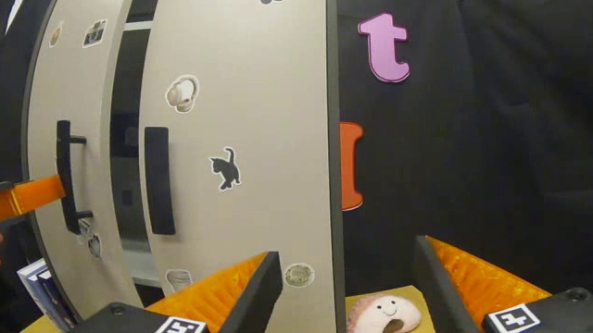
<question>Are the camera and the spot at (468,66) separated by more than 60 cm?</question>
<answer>Yes.</answer>
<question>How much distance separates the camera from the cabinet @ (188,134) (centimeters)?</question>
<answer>I'd say 41 cm.</answer>
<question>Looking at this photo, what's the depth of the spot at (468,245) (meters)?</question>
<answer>1.15 m or so.</answer>
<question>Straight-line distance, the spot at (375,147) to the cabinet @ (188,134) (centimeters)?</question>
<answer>approx 82 cm</answer>
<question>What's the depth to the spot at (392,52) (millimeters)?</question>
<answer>Somewhere near 1068 mm.</answer>
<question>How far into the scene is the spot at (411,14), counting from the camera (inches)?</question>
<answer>It's roughly 42 in from the lens.</answer>
